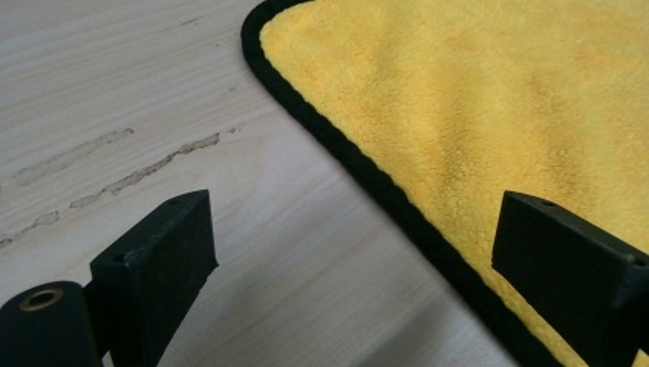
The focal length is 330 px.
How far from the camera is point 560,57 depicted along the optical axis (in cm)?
18.1

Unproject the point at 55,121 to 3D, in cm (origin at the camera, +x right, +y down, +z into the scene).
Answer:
(-11.7, -2.7, 14.4)

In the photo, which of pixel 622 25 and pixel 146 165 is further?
pixel 622 25

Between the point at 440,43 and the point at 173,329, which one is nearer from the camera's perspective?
the point at 173,329

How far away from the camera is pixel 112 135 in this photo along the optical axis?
14.1cm

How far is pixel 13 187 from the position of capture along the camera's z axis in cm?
12.8

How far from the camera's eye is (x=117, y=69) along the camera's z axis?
6.33 inches

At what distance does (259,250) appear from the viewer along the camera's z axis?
0.397ft

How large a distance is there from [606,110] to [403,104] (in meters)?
0.102

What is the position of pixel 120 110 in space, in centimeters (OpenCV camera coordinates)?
(-9.2, -3.3, 14.8)

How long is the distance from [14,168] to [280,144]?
106 millimetres

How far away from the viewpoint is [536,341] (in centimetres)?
11.1

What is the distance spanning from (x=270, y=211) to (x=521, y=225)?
8.4 centimetres

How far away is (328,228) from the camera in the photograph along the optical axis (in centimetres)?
12.6

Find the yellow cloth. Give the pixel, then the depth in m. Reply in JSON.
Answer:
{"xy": [475, 98], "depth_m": 0.164}

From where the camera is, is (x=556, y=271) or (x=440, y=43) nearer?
(x=556, y=271)

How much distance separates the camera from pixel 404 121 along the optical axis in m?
0.154

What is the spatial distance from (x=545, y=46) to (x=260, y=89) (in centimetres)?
16.0
